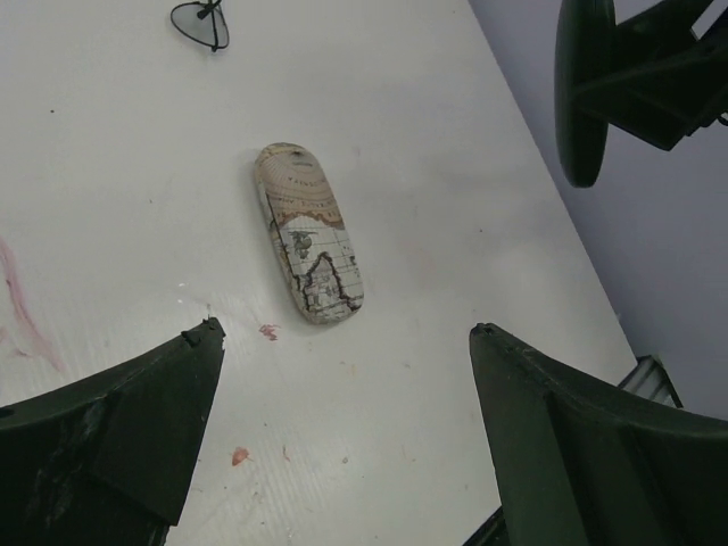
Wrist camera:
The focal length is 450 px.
Q1. What depth would a depth sensor at the camera report for the point at (255, 495)?
(A) 0.301 metres (B) 0.433 metres
A1. A

Q2. Given 0.2 metres, is the point at (271, 435) nearer the camera than that?
(A) No (B) Yes
A2. A

Q3. Let me know whether the point at (358, 19) is farther from the camera than 1 metre.
(A) Yes (B) No
A3. B

Q4. Find the distance between the point at (364, 118) and the camera.
(A) 1.063 metres (B) 2.272 metres (C) 0.497 metres
A4. C

